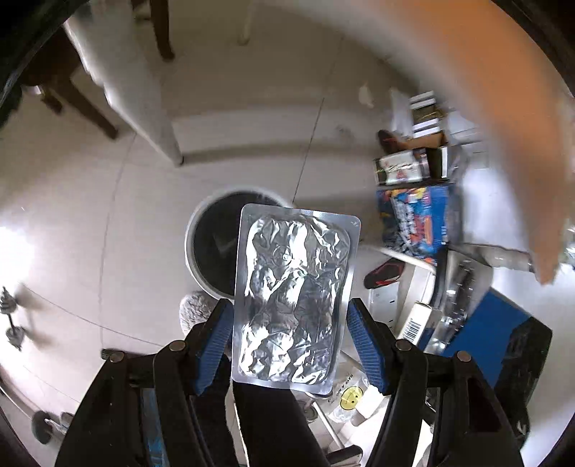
Q: If this photo were printed on thin paper and held up to a light, would the silver foil blister pack look to the right or left of the red-and-black slipper when seen from the back?
A: right
Q: If a cord tied at the lens exactly reached the red-and-black slipper, would it be too short for the silver foil blister pack?
A: no
Q: In a mirror-image copy of this photo, is the red-and-black slipper to the left or right of the silver foil blister pack?
A: left
